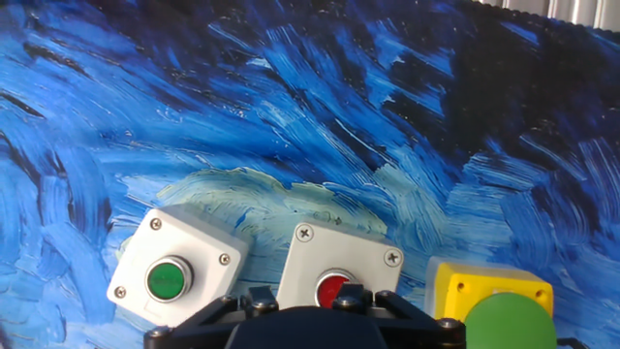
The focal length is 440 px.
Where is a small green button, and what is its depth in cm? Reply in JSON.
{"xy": [167, 277], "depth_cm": 27.8}
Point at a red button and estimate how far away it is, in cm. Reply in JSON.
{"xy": [325, 292], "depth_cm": 26.6}
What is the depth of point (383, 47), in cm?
36.1
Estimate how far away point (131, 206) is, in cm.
36.2
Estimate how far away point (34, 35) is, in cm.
36.6
